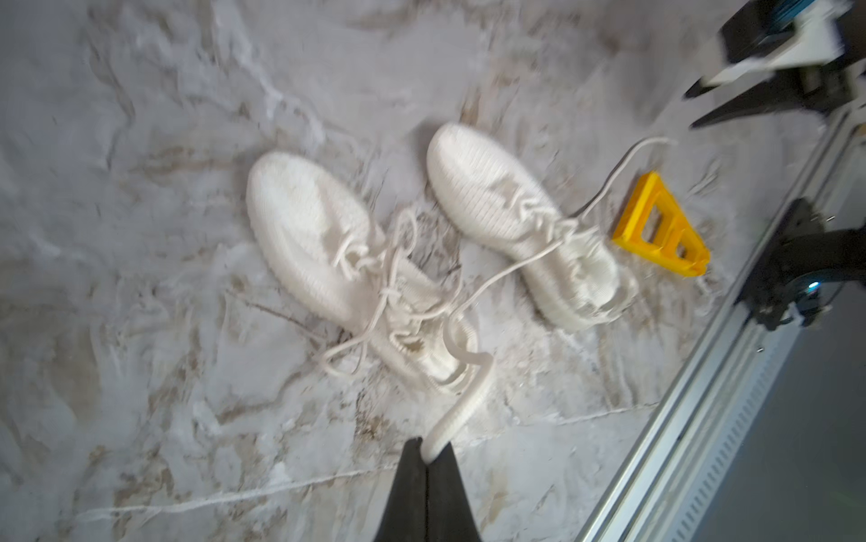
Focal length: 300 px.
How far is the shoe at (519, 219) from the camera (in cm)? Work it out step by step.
True size ~ 23.6 cm
Opposite edges: (434, 134), (616, 317)
Size in the image = sqrt((616 - 434)**2 + (317 - 134)**2) = 258 px
Distance = focal length * true size / size in the image = 300 * 23.6 / 258 = 27.4 cm
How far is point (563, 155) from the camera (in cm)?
35.9
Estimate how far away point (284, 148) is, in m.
0.277
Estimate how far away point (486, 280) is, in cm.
31.5
